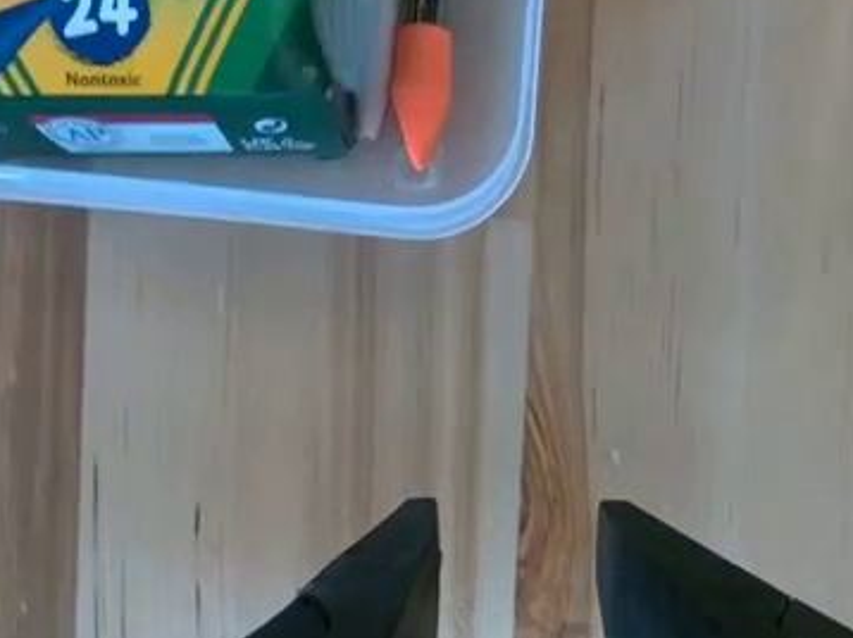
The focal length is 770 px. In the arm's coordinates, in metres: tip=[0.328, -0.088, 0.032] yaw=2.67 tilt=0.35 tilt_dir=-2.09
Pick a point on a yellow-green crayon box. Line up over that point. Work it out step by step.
Yellow-green crayon box: at (110, 65)
Spot straight below the gripper: (508, 499)
Error right in the image ≈ -0.064 m
Error up in the image ≈ 0.071 m
Image right, in the arm's axes = (cos(yaw), sin(yaw)) = (cos(2.67), sin(2.67)) = (-0.891, 0.454)
Image up, in the arm's axes = (-sin(yaw), cos(yaw)) = (-0.454, -0.891)
Move = error right × image right + error up × image up = -0.064 × (-0.891, 0.454) + 0.071 × (-0.454, -0.891) = (0.025, -0.092) m
New position = tip + move = (0.328, -0.088) + (0.025, -0.092) = (0.353, -0.180) m
Distance to move = √(0.025² + (-0.092)²) = 0.095 m
Lined up before the move (within 0.02 m)? 0.095 ≥ 0.02, so no
